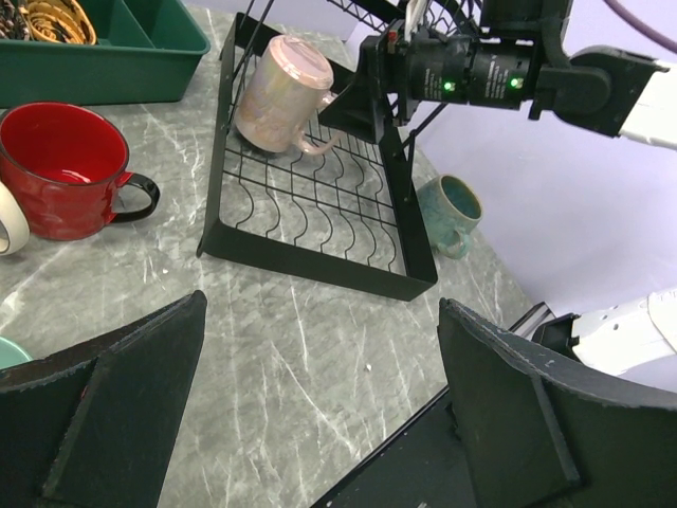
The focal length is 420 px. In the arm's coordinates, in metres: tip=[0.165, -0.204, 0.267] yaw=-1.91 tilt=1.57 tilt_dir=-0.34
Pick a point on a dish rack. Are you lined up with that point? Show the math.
Dish rack: at (318, 270)
Going straight down, the gripper lands at: (148, 455)
Offset right in the picture ~ 0.115 m
Offset up in the picture ~ 0.199 m
Picture right, in the arm's axes = (cos(yaw), sin(yaw)) = (cos(-1.91), sin(-1.91)) = (-0.333, -0.943)
Picture up, in the arm's axes = (-sin(yaw), cos(yaw)) = (0.943, -0.333)
Move = offset right * picture right + offset up * picture up = 0.115 * (-0.333, -0.943) + 0.199 * (0.943, -0.333) = (0.149, -0.175) m
Target = tip + move = (0.165, -0.204) + (0.149, -0.175) = (0.314, -0.379) m
Length of the move = sqrt(0.149**2 + (-0.175)**2) = 0.230 m
Lined up (within 0.02 m)? 0.230 >= 0.02, so no
